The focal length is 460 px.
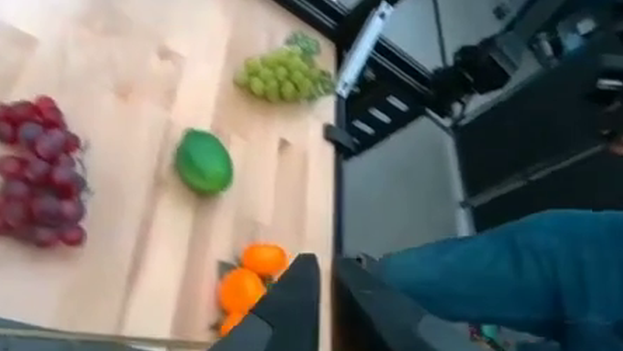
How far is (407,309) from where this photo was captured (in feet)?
0.249

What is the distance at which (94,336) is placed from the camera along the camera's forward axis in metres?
0.337

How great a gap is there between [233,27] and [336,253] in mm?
329

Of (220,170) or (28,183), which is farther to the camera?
(220,170)

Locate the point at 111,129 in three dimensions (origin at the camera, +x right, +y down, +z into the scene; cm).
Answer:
(-19.3, -4.4, 42.8)

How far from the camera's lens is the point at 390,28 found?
3.002 meters

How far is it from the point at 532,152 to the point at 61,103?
2407 mm

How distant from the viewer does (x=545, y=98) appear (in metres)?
2.465

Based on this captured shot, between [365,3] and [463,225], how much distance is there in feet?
6.499

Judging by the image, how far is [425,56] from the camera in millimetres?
3152

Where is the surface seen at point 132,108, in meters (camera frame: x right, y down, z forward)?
(-0.182, -0.067, 0.454)

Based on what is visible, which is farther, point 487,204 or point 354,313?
point 487,204

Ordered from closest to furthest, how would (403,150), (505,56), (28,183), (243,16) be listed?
(28,183) < (243,16) < (505,56) < (403,150)

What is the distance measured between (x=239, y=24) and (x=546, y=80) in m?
2.318

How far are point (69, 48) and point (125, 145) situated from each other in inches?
4.42

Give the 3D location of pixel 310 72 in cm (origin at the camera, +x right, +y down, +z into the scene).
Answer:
(-0.2, -13.4, 60.6)

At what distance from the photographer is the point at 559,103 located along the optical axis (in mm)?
2385

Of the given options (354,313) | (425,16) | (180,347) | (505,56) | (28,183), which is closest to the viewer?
(354,313)

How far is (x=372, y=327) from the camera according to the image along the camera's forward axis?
0.235 ft

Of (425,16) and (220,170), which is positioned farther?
(425,16)

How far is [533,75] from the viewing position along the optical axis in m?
2.592

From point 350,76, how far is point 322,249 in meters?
0.303

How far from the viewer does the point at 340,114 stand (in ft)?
2.267
